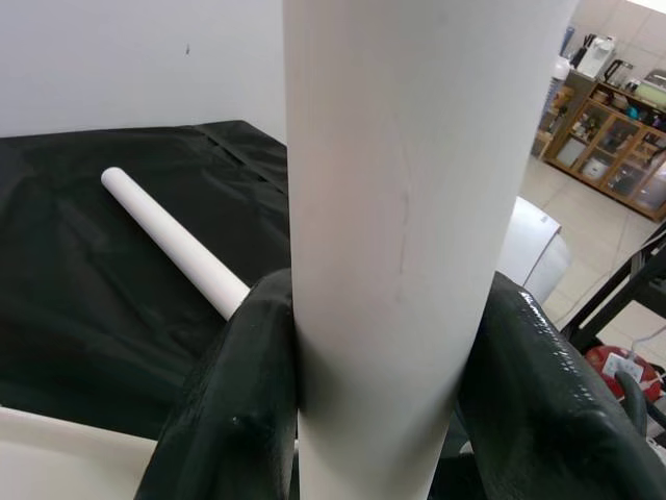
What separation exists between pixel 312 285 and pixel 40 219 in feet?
1.343

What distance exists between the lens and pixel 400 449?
0.248ft

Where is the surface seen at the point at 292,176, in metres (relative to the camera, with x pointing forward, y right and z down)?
(0.063, -0.007, -0.011)

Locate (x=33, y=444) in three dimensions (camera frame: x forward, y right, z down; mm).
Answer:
(239, -173, 111)

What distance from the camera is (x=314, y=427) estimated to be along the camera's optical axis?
79 mm

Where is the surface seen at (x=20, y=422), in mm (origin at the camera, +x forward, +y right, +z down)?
(245, -185, 101)

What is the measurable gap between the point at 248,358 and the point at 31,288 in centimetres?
34.1

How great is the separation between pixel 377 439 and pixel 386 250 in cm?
3.7

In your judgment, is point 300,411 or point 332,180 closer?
point 332,180

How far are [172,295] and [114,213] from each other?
0.403 ft

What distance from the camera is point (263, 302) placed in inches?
2.89

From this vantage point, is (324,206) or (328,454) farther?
(328,454)

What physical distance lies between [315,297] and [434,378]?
0.023 m

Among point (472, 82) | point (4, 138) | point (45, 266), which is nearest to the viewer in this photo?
point (472, 82)

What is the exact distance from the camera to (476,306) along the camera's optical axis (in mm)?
64

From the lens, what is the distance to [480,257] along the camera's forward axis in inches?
2.36

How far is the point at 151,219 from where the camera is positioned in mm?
404

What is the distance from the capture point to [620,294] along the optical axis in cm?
104.5

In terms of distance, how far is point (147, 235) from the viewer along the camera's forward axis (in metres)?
0.404

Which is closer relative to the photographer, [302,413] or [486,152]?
[486,152]

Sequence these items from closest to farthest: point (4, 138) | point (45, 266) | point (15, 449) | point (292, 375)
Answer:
point (292, 375) → point (15, 449) → point (45, 266) → point (4, 138)

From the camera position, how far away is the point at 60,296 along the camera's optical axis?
0.324 meters

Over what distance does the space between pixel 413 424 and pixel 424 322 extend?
0.073 feet
